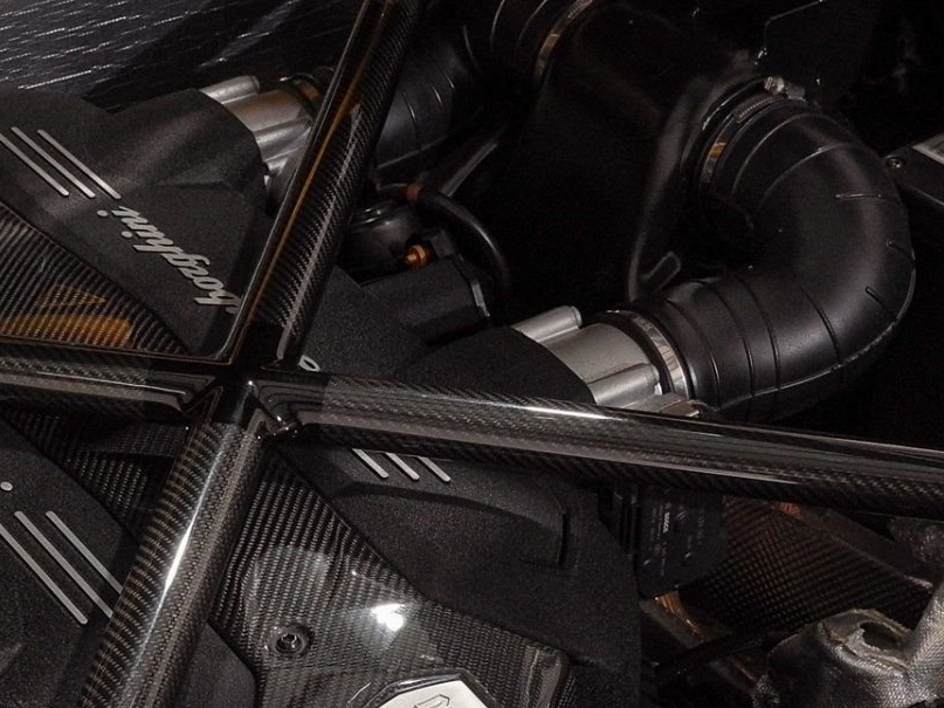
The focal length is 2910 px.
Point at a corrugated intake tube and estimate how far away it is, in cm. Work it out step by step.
Pixel: (786, 266)
Endpoints: (744, 417), (827, 115)
Apparent size = √((827 − 744)² + (417 − 115)²) = 313 px
Actual size ≈ 17.0 cm
Depth = focal length × actual size ÷ apparent size = 2910 × 17.0 ÷ 313 = 158.1 cm
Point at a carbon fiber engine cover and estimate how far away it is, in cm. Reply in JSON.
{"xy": [41, 510], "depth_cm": 142.1}
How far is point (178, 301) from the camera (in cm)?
150.7
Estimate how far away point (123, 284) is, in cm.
151.8
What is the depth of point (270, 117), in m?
1.74
